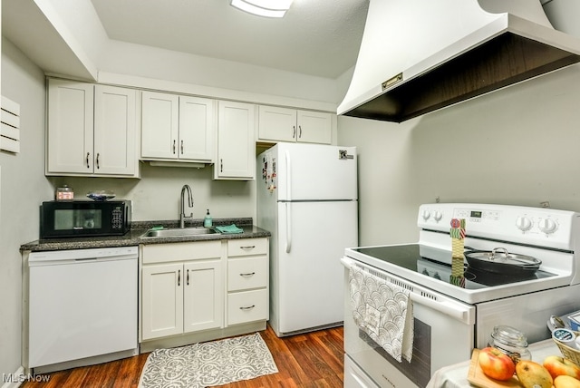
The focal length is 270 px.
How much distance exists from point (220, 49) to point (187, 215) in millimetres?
1622

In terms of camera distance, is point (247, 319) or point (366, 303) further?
point (247, 319)

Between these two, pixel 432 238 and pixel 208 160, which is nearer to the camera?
pixel 432 238

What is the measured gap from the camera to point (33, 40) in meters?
1.65

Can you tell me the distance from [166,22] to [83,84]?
0.86m

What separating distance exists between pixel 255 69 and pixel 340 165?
1337 millimetres

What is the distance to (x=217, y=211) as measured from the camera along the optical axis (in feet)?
9.33

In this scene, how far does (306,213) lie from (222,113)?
1269mm

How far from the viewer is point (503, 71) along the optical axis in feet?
4.25

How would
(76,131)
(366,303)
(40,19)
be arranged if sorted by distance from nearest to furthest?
(366,303), (40,19), (76,131)

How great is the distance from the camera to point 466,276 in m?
1.02

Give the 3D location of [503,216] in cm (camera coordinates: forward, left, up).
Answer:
(126, -101, -11)

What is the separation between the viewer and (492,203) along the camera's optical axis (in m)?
1.47

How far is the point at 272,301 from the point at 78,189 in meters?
2.02

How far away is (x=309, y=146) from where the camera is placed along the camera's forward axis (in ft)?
7.71

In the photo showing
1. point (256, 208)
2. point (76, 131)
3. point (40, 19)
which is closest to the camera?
point (40, 19)

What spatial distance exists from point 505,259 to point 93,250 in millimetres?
2417

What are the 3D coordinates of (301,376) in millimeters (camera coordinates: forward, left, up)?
(1819, -77, -1249)

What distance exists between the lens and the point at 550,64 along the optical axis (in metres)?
1.18

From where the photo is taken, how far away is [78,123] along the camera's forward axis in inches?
85.4

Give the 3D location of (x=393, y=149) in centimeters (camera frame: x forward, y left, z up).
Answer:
(221, -86, 37)

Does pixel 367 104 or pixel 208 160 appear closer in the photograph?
pixel 367 104

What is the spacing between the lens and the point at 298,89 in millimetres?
2914
